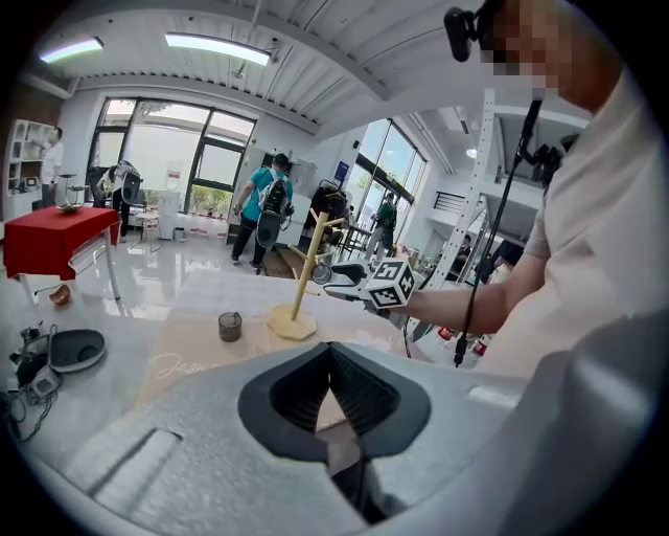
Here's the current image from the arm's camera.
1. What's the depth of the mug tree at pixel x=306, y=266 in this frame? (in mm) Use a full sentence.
From the lens, the mug tree at pixel x=306, y=266 is about 419 millimetres away.
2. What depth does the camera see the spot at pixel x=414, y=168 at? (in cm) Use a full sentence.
The estimated depth of the spot at pixel x=414, y=168 from the camera is 462.1 centimetres.
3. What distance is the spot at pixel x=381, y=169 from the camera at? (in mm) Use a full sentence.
Looking through the camera, the spot at pixel x=381, y=169 is about 4104 millimetres away.
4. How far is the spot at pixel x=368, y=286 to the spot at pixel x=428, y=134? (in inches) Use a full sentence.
Between the spot at pixel x=368, y=286 and the spot at pixel x=428, y=134, the distance is 231.7 inches.
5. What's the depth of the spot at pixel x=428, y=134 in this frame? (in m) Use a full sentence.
The camera is separated from the spot at pixel x=428, y=134 by 3.542 metres.
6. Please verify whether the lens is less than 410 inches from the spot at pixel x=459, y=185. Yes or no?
Yes.
